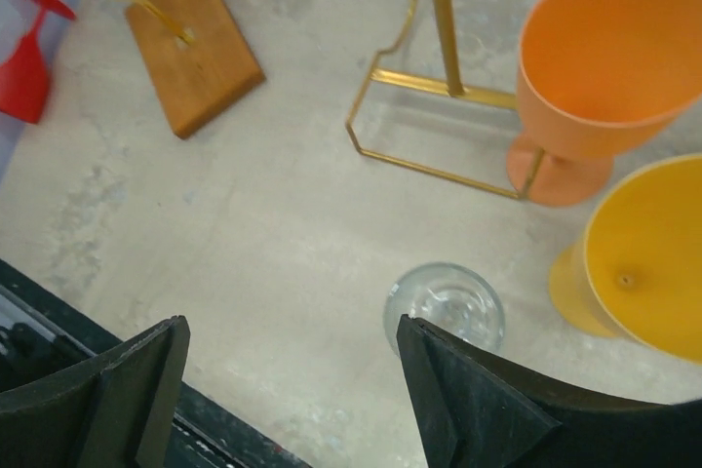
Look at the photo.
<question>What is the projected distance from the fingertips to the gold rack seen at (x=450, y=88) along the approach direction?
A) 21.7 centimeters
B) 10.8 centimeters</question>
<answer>A</answer>
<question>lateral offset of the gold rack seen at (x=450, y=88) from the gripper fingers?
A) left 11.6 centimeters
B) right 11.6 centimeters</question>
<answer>B</answer>
